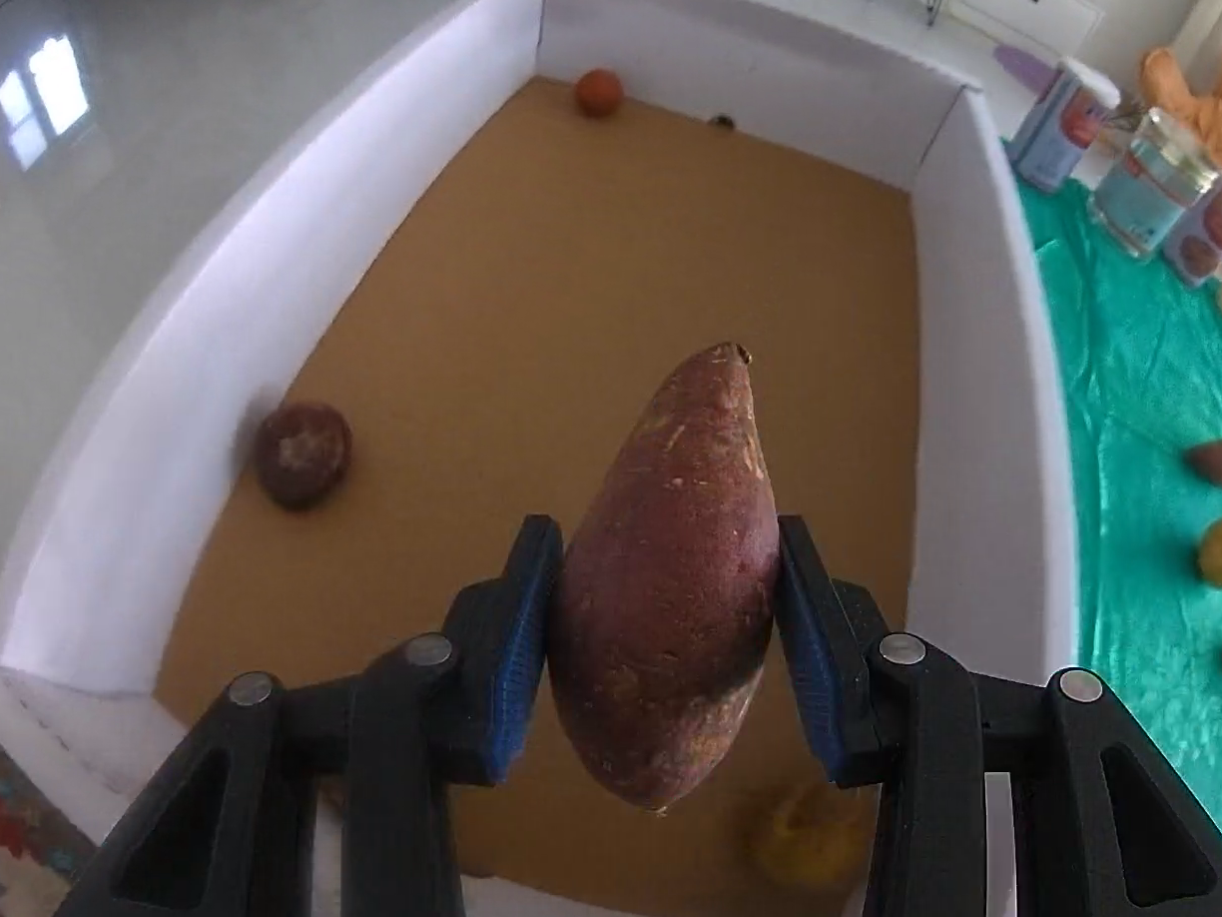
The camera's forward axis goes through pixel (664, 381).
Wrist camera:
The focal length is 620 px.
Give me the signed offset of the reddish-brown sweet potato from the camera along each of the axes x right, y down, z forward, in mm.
(2, 33, 93)

